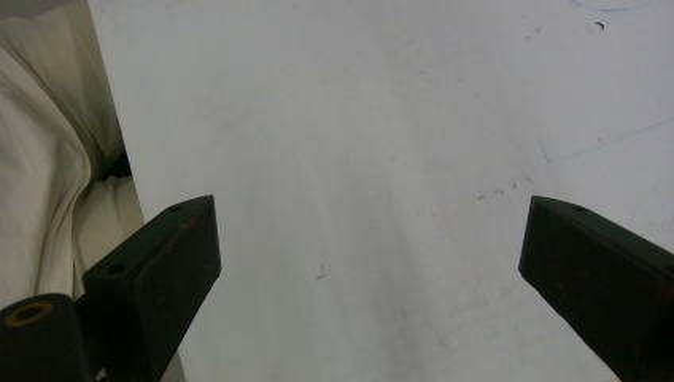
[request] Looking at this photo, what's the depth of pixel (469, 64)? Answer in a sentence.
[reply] From the look of it, pixel (469, 64) is 226 millimeters from the camera.
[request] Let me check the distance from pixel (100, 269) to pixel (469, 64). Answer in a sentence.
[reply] The 3D distance between pixel (100, 269) and pixel (469, 64) comes to 231 millimeters.
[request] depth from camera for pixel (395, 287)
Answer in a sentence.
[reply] Seen from the camera, pixel (395, 287) lies at a depth of 207 millimeters.
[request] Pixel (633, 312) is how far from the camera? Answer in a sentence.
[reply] Along the camera's viewing axis, pixel (633, 312) is 65 millimeters out.
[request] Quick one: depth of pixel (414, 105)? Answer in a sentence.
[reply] The camera is separated from pixel (414, 105) by 224 millimeters.
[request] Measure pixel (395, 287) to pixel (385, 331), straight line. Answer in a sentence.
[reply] The straight-line distance between pixel (395, 287) and pixel (385, 331) is 26 millimeters.
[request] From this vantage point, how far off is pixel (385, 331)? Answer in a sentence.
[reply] The estimated depth of pixel (385, 331) from the camera is 204 millimeters.
